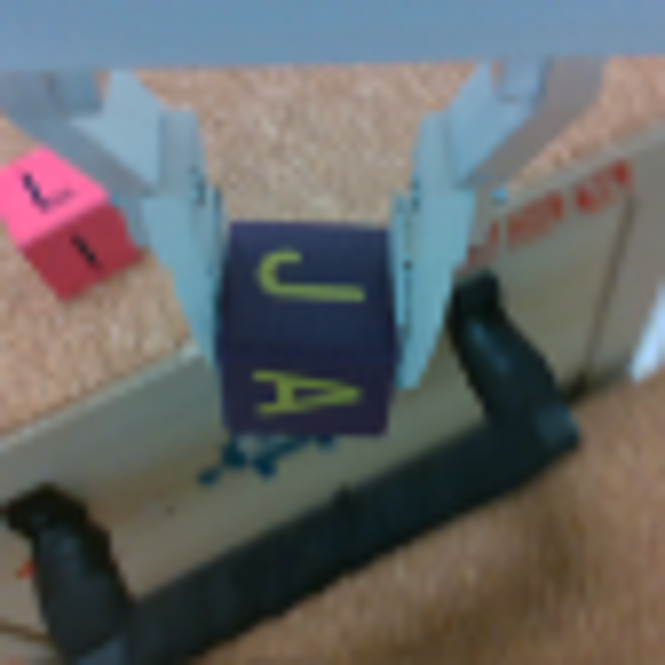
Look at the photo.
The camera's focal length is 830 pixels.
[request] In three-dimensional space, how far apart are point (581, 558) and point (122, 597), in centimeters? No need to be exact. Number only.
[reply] 24
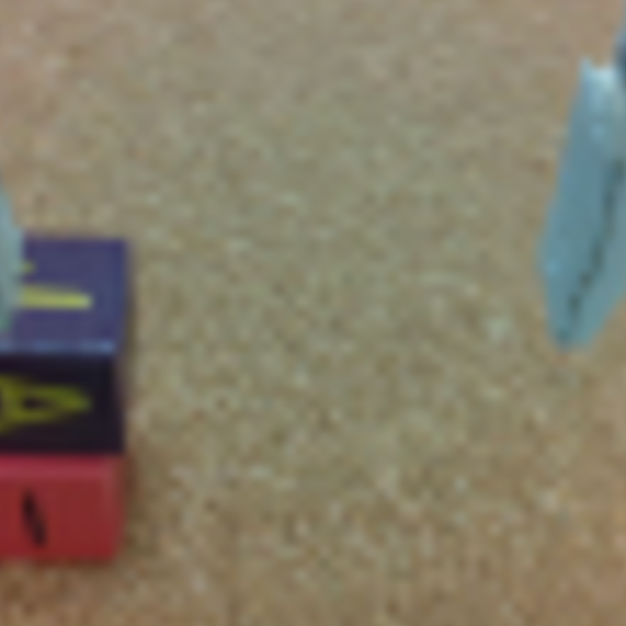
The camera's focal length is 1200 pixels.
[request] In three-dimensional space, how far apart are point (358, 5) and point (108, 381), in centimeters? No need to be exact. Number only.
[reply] 24
